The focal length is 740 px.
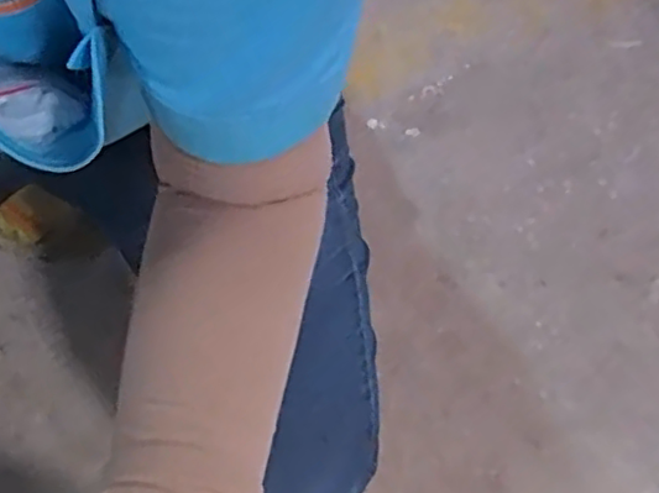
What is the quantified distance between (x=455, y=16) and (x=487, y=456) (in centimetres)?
48.5

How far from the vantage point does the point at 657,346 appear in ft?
2.655

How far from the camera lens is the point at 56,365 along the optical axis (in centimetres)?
77.5

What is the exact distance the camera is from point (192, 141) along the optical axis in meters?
0.261

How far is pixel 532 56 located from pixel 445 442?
0.444m

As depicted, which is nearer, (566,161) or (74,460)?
(74,460)

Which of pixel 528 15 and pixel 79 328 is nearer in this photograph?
pixel 79 328

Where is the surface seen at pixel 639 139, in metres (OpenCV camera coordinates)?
(0.357, -0.127, 0.862)

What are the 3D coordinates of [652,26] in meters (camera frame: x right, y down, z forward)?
(0.374, -0.258, 0.855)

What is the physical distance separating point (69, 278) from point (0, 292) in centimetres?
7.8

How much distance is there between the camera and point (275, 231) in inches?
12.01

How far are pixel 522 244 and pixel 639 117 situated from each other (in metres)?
0.207

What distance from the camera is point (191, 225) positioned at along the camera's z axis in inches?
11.88

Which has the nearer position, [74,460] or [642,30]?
[74,460]

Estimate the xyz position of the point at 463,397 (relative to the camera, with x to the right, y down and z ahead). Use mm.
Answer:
(141, 159, 813)

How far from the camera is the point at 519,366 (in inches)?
31.80

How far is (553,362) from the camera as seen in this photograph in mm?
810

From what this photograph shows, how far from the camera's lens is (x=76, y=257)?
0.758m

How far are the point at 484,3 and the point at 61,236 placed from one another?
1.768 ft

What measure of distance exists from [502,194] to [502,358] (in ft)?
0.591

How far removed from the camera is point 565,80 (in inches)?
33.47
